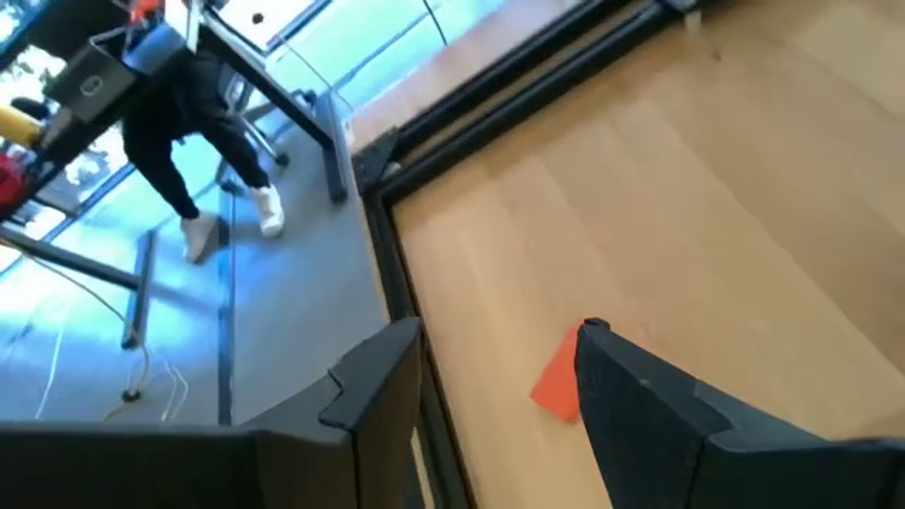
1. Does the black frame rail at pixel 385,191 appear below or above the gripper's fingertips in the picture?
Above.
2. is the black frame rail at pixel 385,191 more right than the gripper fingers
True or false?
False.
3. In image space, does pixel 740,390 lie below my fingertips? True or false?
True.
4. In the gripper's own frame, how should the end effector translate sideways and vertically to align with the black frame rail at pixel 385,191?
8.2cm left, 3.6cm down.
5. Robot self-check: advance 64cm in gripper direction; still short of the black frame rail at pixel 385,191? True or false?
False.
